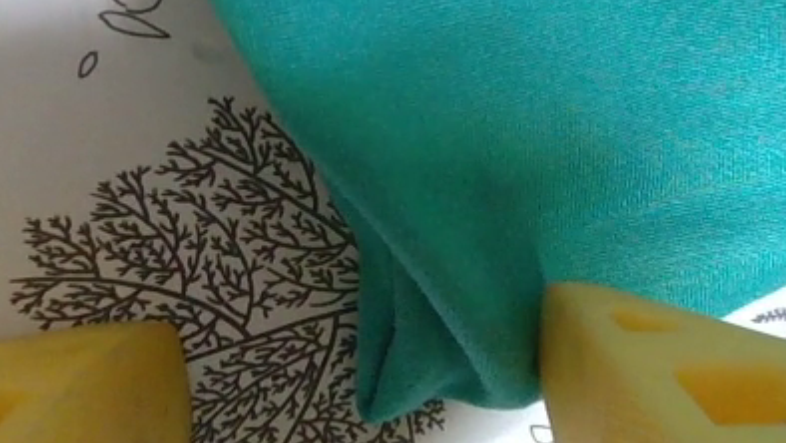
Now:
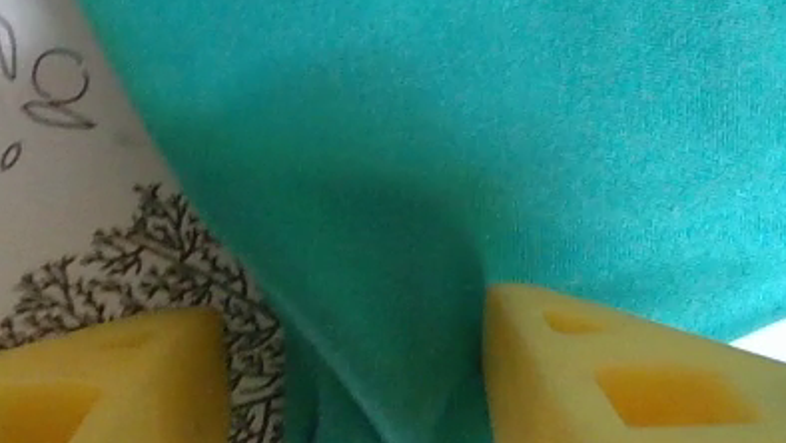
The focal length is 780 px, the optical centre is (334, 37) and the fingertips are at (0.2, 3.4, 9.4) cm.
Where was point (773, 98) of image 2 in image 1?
out of view
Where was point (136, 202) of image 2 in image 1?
[210, 115]
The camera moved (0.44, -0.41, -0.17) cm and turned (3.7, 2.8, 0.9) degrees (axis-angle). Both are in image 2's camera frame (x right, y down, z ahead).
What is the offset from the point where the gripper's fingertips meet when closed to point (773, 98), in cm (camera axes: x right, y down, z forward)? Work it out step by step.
Match in image 1: out of view, so can't triangulate
Depth by eye: about 10.2 cm
Right of the camera = (x - centre x) * depth / focal length = (773 - 334) * 10.2 / 780 = 5.7 cm
Down from the camera = (y - centre y) * depth / focal length = (98 - 37) * 10.2 / 780 = 0.8 cm
Offset = (right, down, depth) - fingertips = (5.7, 0.8, 10.2) - (0.2, 3.4, 9.4) = (5.5, -2.6, 0.8) cm
Between the fingers? no
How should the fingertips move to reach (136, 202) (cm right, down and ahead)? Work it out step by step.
Match in image 1: (210, 115)
Lens distortion: small
With the camera's turn undone = (210, 115) rotated by (-3.7, -2.8, -0.9) degrees = (171, 170)
Parallax in x = 171 - 136 = 35 px
Pixels from centre = 171 - 334 = -163 px
Depth = (focal length * move right - pixels from centre * move ahead) / parallax = (780 * 0.44 - (-163) * (-0.17)) / 35 = (343.2 - 27.71) / 35 = 315.49 / 35 = 9.0 cm
Right of the camera = (x - centre x) * depth / focal length = (136 - 334) * 9.0 / 780 = -2.3 cm
Down from the camera = (y - centre y) * depth / focal length = (202 - 37) * 9.0 / 780 = 1.9 cm
Offset = (right, down, depth) - fingertips = (-2.3, 1.9, 9.0) - (0.2, 3.4, 9.4) = (-2.5, -1.5, -0.4) cm
Between the fingers? maybe
